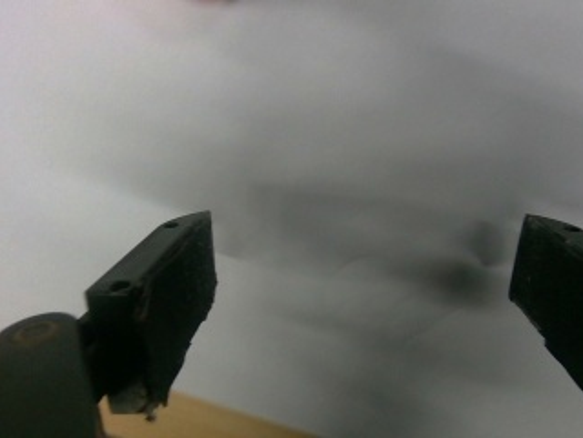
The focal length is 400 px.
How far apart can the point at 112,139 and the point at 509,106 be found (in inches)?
4.52

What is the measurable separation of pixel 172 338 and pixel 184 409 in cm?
8.1

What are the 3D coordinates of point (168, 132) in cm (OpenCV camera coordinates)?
(-3.6, -2.5, 11.9)

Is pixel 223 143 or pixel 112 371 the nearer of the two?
pixel 112 371

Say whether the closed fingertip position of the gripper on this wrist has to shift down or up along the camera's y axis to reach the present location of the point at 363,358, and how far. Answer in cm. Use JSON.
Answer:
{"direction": "down", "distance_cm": 3.9}

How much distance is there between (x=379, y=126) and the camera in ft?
0.361

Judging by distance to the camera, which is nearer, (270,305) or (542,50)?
(542,50)

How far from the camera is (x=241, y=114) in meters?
0.115

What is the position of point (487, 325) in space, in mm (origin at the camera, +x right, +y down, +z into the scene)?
(61, 33, 118)

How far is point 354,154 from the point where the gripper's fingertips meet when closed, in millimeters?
25

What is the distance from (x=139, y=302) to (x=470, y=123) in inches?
3.69

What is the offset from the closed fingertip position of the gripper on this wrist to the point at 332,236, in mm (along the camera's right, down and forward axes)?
(-6, -1, 8)

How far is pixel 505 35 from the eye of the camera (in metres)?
0.100

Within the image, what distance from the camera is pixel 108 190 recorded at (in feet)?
0.413

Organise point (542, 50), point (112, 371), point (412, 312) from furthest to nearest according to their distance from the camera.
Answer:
point (412, 312) > point (542, 50) > point (112, 371)

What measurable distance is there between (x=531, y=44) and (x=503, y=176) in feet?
0.116

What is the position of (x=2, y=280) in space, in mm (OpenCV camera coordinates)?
(-95, 20, 138)

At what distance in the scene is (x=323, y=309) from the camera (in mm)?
125

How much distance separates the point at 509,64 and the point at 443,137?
0.025 meters

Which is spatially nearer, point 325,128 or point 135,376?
point 135,376

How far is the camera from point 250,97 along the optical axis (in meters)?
0.114

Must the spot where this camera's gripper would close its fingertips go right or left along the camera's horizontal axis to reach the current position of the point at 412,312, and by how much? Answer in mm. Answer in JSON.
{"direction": "right", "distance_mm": 20}

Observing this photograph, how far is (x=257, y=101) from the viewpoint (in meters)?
0.114

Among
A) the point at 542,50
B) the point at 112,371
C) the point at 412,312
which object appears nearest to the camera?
the point at 112,371

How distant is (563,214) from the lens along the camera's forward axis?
108 mm

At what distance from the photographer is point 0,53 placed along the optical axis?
4.78 inches

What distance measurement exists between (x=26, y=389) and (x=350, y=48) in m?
0.100
